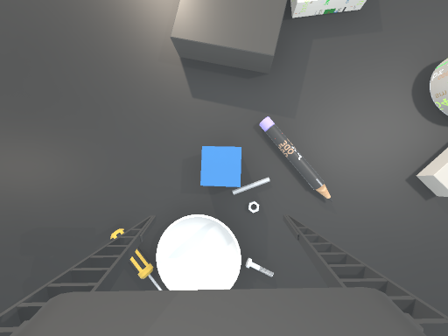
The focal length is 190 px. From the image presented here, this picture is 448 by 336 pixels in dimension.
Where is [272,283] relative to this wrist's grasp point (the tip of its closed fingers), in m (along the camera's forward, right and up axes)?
(0.097, 0.066, -0.110)

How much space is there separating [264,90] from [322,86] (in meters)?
0.076

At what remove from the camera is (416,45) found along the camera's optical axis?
252 millimetres

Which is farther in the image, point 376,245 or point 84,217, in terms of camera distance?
point 84,217

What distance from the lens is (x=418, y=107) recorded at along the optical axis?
0.248 meters

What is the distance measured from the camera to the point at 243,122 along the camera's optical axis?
26.4cm

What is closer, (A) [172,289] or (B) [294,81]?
(A) [172,289]

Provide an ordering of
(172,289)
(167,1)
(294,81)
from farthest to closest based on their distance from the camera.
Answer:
(167,1) > (294,81) > (172,289)

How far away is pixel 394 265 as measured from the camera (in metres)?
0.239

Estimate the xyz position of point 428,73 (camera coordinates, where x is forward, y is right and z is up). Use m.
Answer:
(0.249, 0.264, 0.121)

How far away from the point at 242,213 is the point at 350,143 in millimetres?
168

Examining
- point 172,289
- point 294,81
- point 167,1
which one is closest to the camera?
point 172,289

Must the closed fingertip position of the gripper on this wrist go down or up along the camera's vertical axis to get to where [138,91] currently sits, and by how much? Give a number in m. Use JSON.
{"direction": "up", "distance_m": 0.149}

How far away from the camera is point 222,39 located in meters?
0.232

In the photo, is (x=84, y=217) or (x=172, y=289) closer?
(x=172, y=289)

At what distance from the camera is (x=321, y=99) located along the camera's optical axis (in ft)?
0.845

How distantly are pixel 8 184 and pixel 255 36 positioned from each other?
1.321 ft

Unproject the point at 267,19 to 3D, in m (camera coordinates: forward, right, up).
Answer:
(0.229, 0.051, 0.176)

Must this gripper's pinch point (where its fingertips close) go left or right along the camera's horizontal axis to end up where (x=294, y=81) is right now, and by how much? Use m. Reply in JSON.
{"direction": "right", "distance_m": 0.099}

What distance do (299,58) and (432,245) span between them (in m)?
0.289

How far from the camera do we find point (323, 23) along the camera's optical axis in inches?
10.37

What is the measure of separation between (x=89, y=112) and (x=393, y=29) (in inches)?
17.04

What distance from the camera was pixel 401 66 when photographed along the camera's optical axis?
0.252 m

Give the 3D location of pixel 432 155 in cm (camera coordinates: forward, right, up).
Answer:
(24.3, 26.3, 1.6)

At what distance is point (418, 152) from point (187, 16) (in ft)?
1.096

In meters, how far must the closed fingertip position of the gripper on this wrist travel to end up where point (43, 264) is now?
0.297

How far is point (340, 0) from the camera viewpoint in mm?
244
